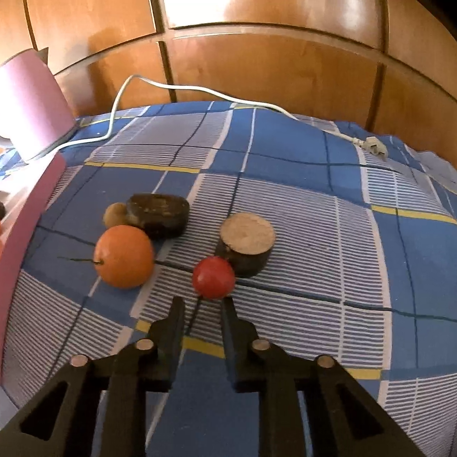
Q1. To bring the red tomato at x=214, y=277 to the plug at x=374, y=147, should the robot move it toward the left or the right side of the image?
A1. right

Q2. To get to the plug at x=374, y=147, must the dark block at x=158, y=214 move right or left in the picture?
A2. right

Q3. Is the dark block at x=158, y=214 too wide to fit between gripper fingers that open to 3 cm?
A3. yep

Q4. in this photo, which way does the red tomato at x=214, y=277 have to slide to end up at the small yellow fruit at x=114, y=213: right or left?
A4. left

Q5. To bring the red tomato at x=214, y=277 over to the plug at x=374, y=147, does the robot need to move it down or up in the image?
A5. up

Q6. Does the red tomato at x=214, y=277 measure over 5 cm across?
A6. nope

